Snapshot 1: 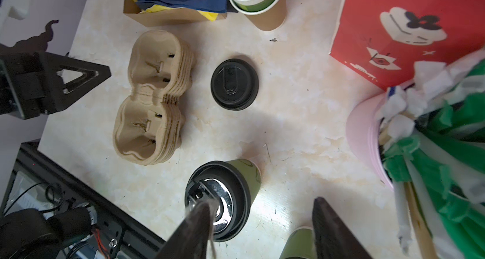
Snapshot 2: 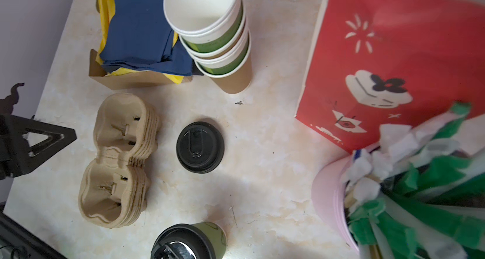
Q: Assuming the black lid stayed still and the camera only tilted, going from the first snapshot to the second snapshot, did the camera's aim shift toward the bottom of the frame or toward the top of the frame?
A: Toward the top of the frame.
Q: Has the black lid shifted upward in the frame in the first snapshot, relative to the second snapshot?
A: Yes.
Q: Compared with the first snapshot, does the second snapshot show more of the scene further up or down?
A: Up.
